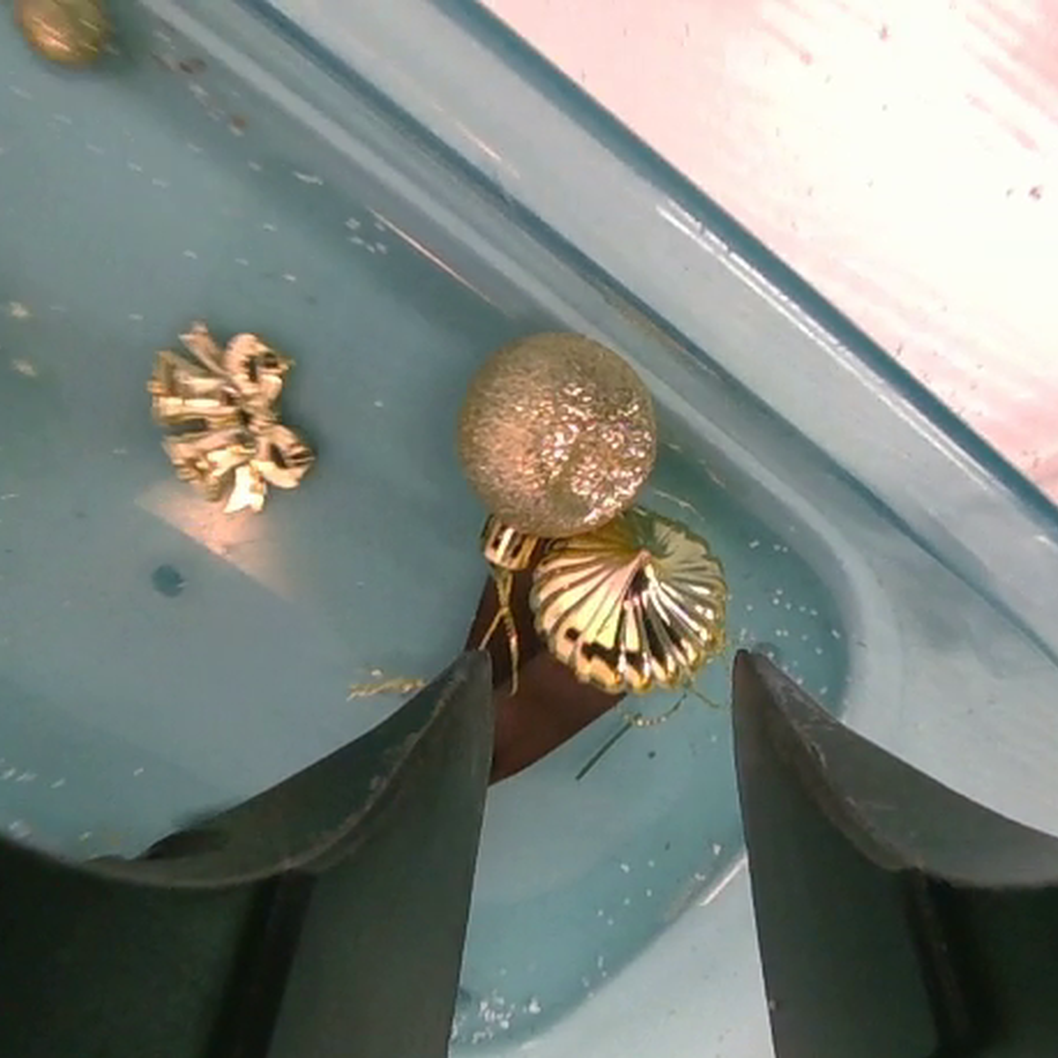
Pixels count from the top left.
(1) Suppose each object is pasted where the other one was. Is the gold glitter ball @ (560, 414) now to the left or right of the bow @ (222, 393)? Answer in JSON.
Solution: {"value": "left"}
(2) Scanning the photo bottom row first and moving up, which gets encountered earlier, the bow or the gold fluted ornament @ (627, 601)? Answer in JSON.
Solution: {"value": "the gold fluted ornament"}
(3) Approaching the bow to sweep it apart from the gold fluted ornament: come at it from the right or left, in camera terms? Answer in JSON.
Solution: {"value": "right"}
